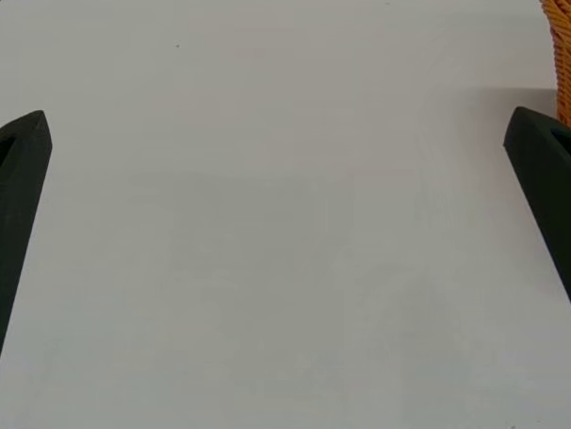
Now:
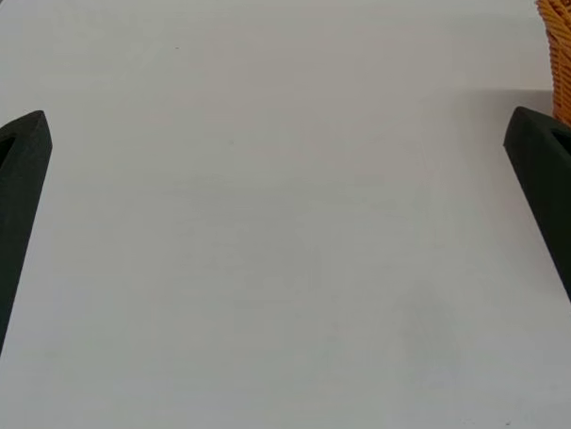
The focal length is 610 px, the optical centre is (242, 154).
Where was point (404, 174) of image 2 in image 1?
[407, 173]
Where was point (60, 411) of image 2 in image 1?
[61, 412]
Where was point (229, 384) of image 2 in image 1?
[231, 385]
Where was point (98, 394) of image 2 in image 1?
[99, 395]
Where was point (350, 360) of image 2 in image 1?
[353, 361]
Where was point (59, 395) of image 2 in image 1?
[60, 396]
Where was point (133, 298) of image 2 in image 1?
[134, 298]
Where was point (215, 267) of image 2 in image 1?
[216, 267]
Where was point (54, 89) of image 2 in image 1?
[54, 86]
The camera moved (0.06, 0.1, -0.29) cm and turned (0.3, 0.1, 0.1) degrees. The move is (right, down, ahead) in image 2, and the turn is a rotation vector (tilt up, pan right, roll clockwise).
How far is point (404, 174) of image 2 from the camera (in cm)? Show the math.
Same point in image 1: (407, 173)
Lens distortion: small
Without the rotation = (407, 173) rotated by (-0.3, -0.1, -0.1) degrees = (406, 176)
Disparity in x = 406 − 404 = 2 px, too small to triangulate
Estimated depth ≈ 41.2 cm
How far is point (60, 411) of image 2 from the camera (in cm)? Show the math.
Same point in image 1: (61, 412)
Lens distortion: small
Without the rotation = (61, 412) rotated by (-0.3, -0.1, -0.1) degrees = (60, 416)
Disparity in y = 416 − 411 = 5 px, too small to triangulate
Estimated depth ≈ 27.8 cm
